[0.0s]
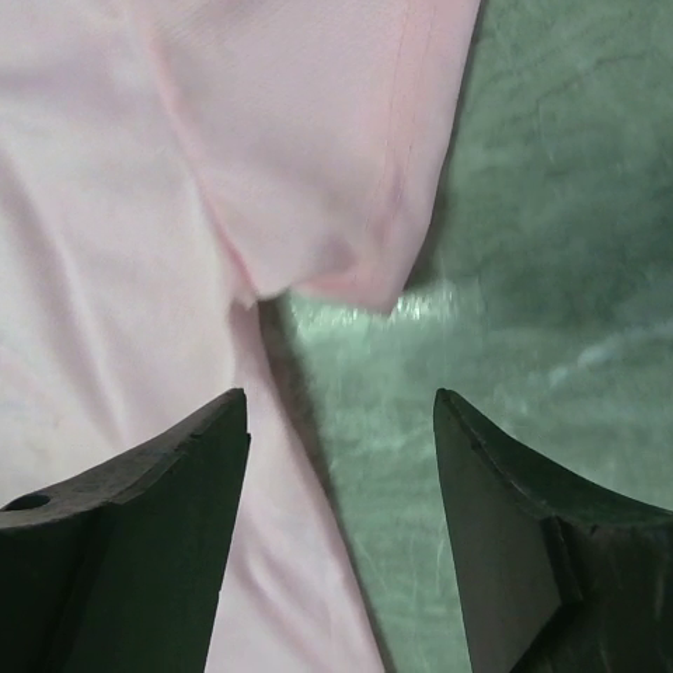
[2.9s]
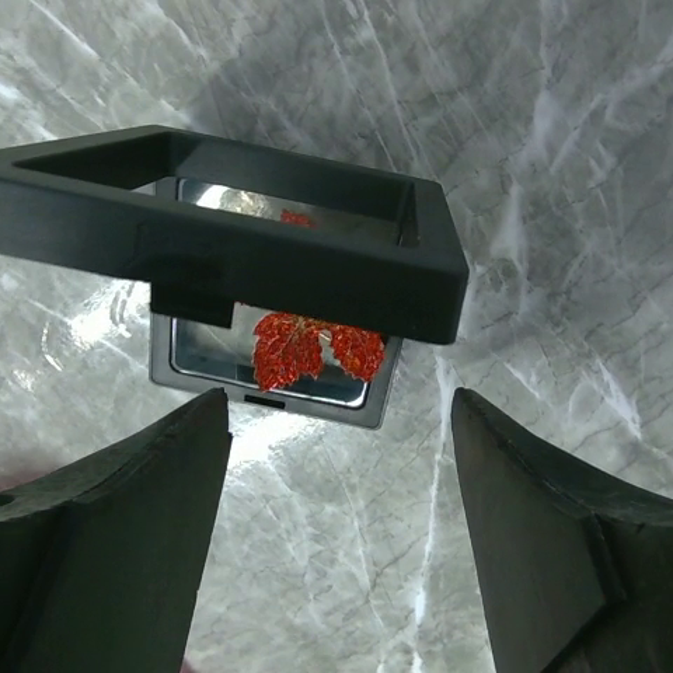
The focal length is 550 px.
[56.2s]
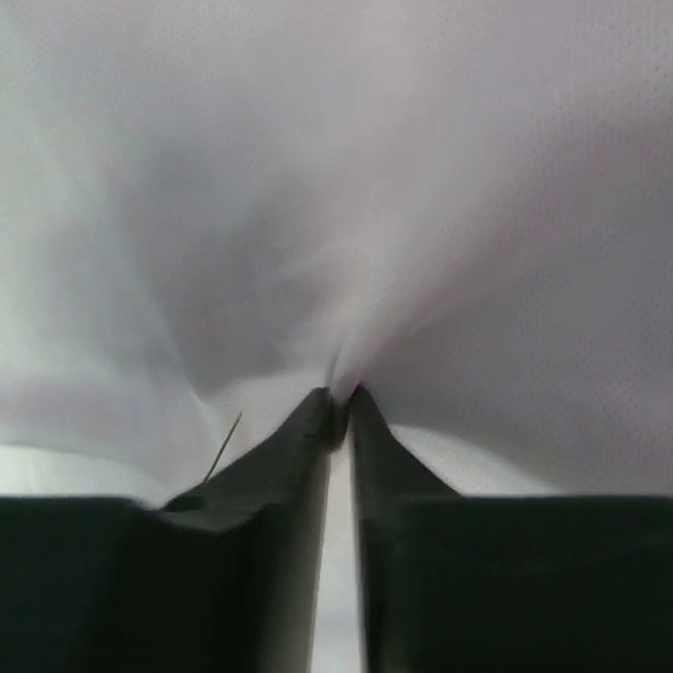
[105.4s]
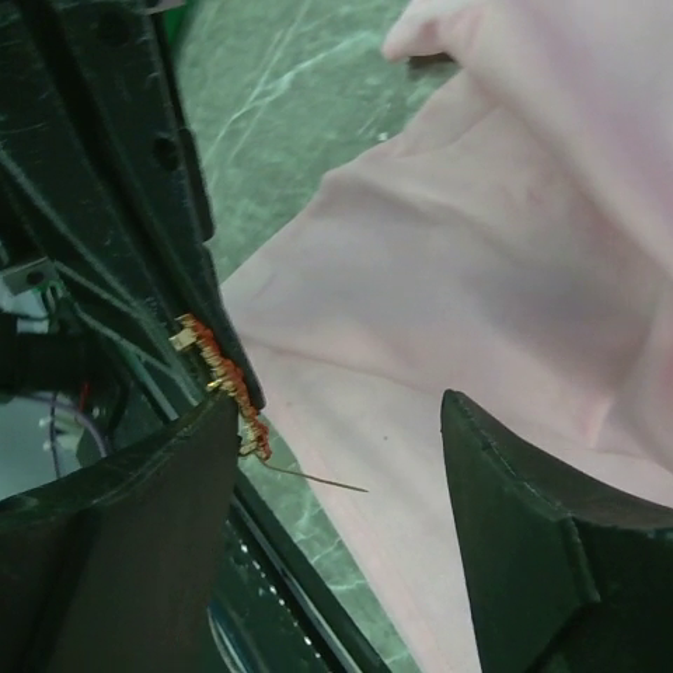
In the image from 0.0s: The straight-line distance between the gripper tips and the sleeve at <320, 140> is 0.08 m.
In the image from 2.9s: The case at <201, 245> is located 0.09 m from the end effector's fingertips.
